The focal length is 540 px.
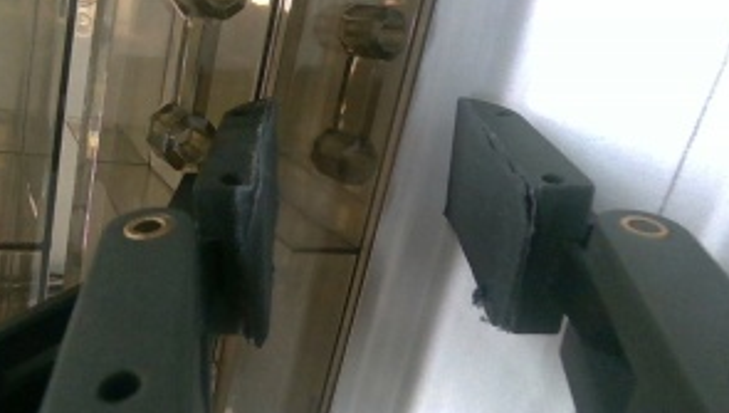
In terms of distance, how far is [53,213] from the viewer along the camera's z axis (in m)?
0.09

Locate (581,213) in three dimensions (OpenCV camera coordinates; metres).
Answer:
(0.027, 0.001, 0.070)

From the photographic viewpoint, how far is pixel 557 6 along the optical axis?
9.3cm

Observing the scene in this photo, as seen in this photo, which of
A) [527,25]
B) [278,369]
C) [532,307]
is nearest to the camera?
[532,307]

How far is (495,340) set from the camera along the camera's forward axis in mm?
103

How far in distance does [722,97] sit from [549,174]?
1.00 inches

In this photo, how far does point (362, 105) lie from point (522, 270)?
1.99 inches

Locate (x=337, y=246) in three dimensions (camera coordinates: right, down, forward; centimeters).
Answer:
(-0.6, 0.9, 12.2)

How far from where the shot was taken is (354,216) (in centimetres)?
12.1

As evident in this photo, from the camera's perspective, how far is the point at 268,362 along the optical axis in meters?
0.12

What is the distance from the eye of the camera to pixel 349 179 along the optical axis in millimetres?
114

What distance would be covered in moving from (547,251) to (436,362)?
0.05 m

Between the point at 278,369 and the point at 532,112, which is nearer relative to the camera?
the point at 532,112

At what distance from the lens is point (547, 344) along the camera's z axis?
0.304ft

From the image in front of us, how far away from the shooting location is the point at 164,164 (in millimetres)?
89

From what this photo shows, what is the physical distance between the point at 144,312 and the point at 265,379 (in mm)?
76

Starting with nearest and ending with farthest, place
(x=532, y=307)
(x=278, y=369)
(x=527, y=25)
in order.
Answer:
(x=532, y=307)
(x=527, y=25)
(x=278, y=369)

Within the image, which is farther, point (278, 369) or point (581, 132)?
point (278, 369)

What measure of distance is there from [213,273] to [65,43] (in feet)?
0.14

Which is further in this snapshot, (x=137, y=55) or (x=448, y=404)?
(x=448, y=404)

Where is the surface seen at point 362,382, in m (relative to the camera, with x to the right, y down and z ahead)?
(-0.001, 0.043, 0.134)

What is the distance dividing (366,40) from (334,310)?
0.207 feet

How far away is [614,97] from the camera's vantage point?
0.09 m
